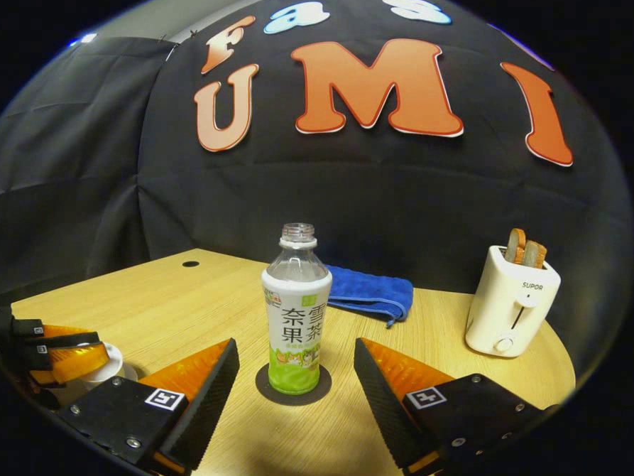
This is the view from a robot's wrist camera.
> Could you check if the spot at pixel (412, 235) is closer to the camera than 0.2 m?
no
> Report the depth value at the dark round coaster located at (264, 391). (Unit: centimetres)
It's about 19.6 cm away.
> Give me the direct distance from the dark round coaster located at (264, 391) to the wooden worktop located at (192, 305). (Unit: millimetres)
They're about 262 mm apart.
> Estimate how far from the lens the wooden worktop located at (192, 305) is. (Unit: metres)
Somewhere near 0.376 m.
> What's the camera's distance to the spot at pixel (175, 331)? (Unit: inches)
Close to 11.4 in.
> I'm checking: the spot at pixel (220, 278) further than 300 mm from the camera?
yes
